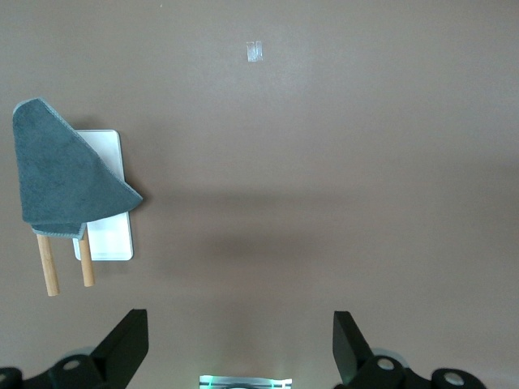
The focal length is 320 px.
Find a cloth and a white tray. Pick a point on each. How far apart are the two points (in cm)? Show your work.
Cloth: pixel (69, 190), depth ~ 44.1 cm
White tray: pixel (110, 232), depth ~ 57.6 cm
Gap in the image plane ~ 7.6 cm
Depth gap = 57.6 - 44.1 = 13.5 cm
Straight-line distance = sqrt(gap in the image plane**2 + depth gap**2) = sqrt(7.6**2 + 13.5**2) = 15.5 cm
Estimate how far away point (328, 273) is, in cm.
59.9
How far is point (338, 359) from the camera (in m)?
0.139
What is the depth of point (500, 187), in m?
0.559
